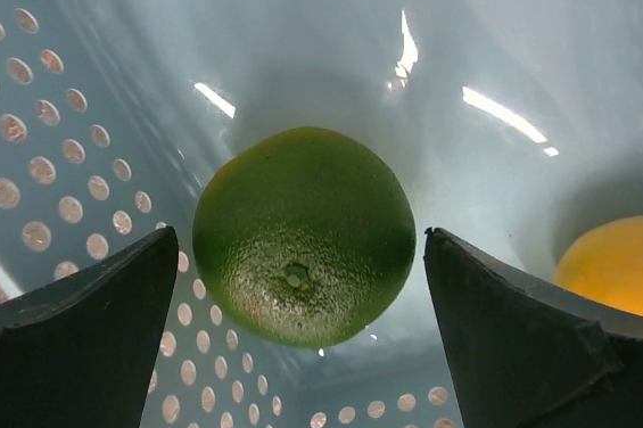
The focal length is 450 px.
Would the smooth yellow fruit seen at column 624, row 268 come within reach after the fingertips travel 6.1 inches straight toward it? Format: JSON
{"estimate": true}
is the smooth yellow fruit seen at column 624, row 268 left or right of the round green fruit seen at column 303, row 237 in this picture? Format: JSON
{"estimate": "right"}
